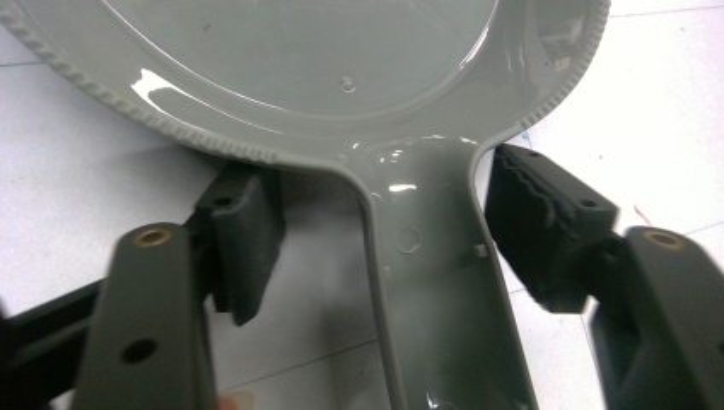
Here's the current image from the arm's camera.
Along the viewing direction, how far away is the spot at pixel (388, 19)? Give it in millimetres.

115 millimetres.

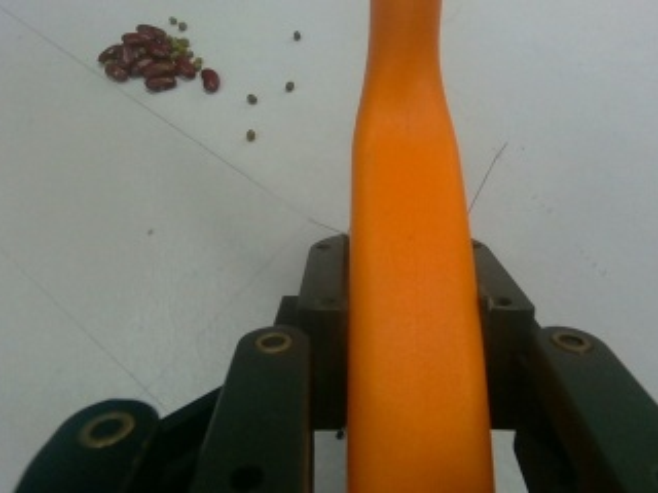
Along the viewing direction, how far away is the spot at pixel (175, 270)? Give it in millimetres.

189 millimetres.

